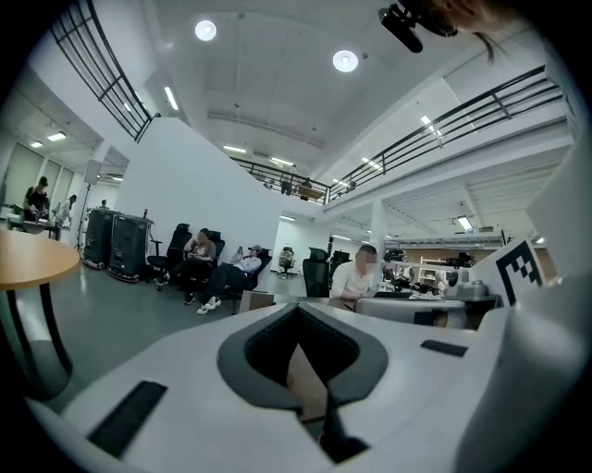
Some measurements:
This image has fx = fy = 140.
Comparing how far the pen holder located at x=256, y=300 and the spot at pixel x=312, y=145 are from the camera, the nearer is the pen holder located at x=256, y=300.
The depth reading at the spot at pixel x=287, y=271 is 5.28 meters.
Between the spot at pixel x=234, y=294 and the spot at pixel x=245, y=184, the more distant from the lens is the spot at pixel x=245, y=184.
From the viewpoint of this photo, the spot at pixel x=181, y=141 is 2.29 meters away.
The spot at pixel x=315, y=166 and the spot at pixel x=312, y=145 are 1.10 meters apart.
